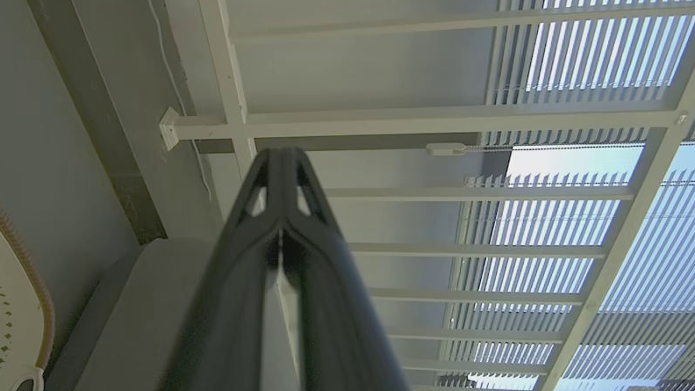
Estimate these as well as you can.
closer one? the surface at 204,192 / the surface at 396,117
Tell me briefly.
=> The surface at 396,117, by the look of it.
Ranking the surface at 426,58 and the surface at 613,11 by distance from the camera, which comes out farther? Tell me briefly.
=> The surface at 426,58, it's more distant.
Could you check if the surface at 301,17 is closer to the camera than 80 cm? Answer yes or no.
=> No
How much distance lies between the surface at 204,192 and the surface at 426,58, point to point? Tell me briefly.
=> It comes to 66.6 cm.
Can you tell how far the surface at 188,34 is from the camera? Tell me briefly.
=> It's 93.6 cm away.
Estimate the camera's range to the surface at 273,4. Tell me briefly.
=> Estimated at 93.3 cm.
